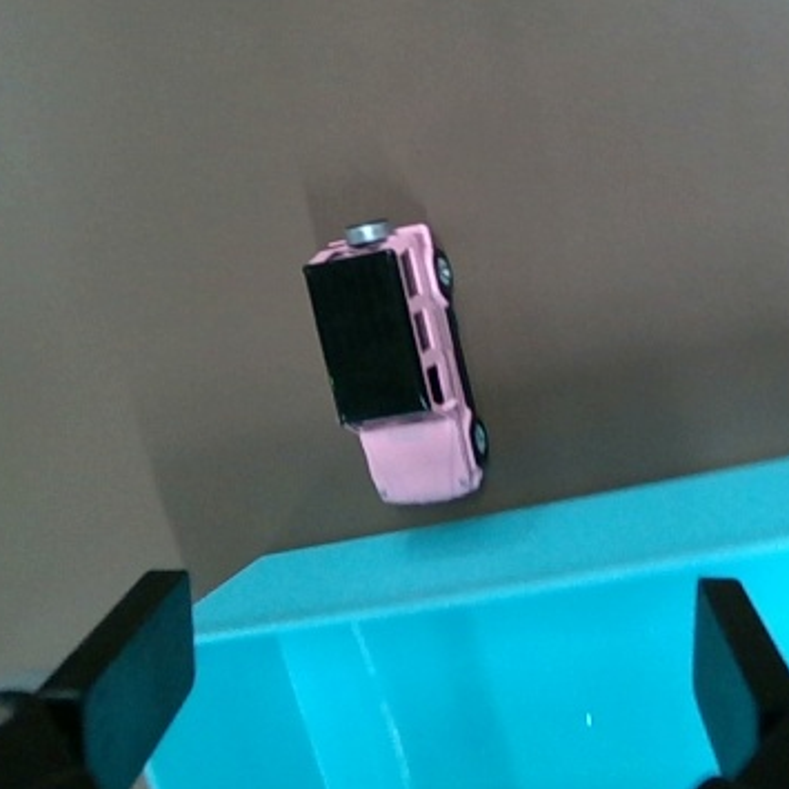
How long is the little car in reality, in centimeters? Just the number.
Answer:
12.7
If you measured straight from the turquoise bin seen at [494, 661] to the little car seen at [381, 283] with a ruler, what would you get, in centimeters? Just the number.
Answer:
20.3
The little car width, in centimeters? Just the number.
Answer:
6.0
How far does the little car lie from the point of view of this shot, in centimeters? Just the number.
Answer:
35.3
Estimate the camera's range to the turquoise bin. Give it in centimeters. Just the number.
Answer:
42.1
